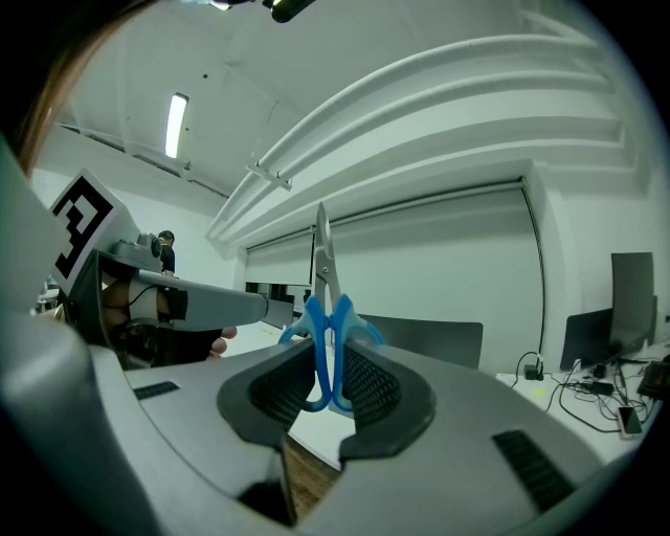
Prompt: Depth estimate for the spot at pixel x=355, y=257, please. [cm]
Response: The spot at pixel x=355, y=257 sits about 129.8 centimetres away.

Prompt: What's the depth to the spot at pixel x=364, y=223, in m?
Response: 1.295 metres.

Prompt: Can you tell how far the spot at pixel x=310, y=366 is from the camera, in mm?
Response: I'd estimate 99 millimetres.

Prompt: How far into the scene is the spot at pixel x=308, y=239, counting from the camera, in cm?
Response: Roughly 172.2 centimetres.

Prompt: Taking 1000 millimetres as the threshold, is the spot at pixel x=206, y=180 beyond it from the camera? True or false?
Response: true

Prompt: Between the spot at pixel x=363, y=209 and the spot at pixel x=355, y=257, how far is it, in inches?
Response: Straight line: 16.0 inches.

